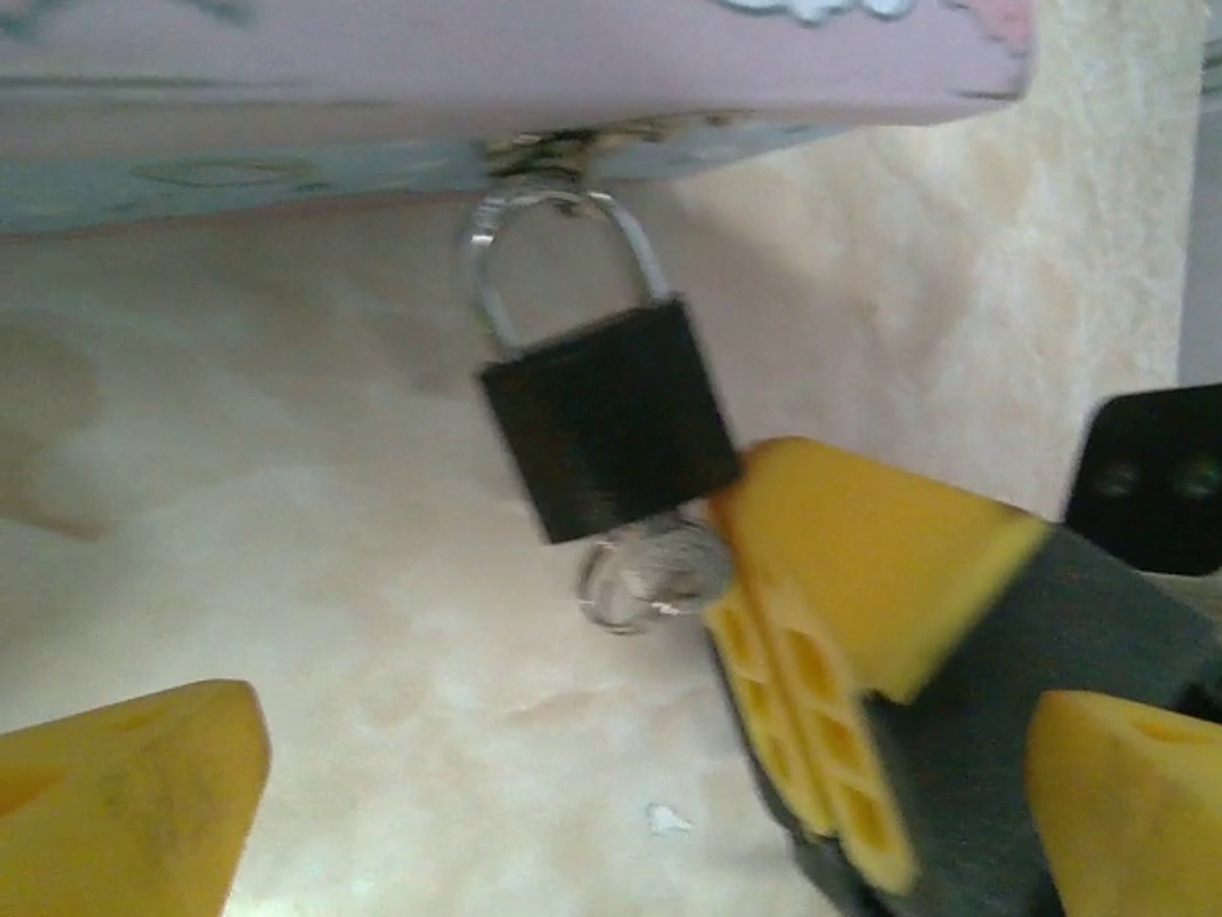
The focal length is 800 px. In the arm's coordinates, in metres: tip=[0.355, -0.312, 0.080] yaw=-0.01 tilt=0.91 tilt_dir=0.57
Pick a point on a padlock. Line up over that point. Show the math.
Padlock: pixel (607, 418)
Going straight down, the gripper lands at: (376, 632)
Gap right in the picture: about 0.009 m
Gap up in the picture: about 0.037 m
Picture right, in the arm's axes = (cos(yaw), sin(yaw)) = (cos(-0.01), sin(-0.01)) = (1.000, -0.010)
Picture up, in the arm's axes = (-sin(yaw), cos(yaw)) = (0.010, 1.000)
Move = gap right * picture right + gap up * picture up = 0.009 * (1.000, -0.010) + 0.037 * (0.010, 1.000) = (0.009, 0.037) m
Target = tip + move = (0.355, -0.312) + (0.009, 0.037) = (0.364, -0.275) m
Distance to move = sqrt(0.009^2 + 0.037^2) = 0.038 m
Lined up already (within 0.02 m)? 0.038 >= 0.02, so no
